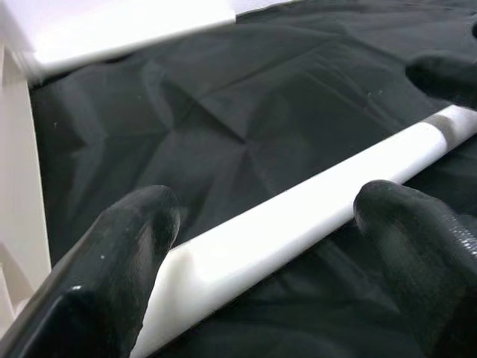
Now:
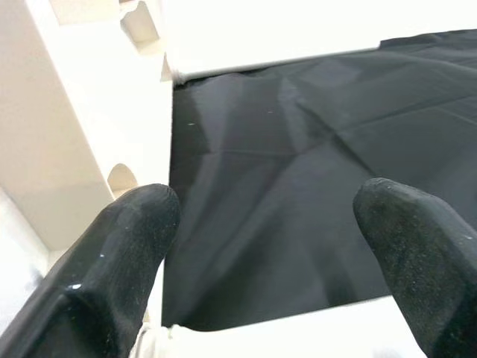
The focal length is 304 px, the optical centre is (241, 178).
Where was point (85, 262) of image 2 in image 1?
on the gripper
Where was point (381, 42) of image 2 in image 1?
[237, 16]
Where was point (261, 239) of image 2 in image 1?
hidden
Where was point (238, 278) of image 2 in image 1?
hidden
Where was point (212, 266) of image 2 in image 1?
hidden
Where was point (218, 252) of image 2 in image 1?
hidden
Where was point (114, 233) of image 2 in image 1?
on the gripper
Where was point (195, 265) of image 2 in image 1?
hidden
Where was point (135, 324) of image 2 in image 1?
on the gripper
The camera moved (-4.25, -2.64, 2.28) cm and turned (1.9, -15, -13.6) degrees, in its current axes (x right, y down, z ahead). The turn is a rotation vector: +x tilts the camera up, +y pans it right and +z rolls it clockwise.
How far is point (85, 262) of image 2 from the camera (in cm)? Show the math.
Match in image 1: it moves with the camera, so can't triangulate
Depth by eye: about 5.8 cm
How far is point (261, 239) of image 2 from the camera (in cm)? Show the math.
Match in image 1: hidden, so can't triangulate
Depth by eye: about 25.8 cm
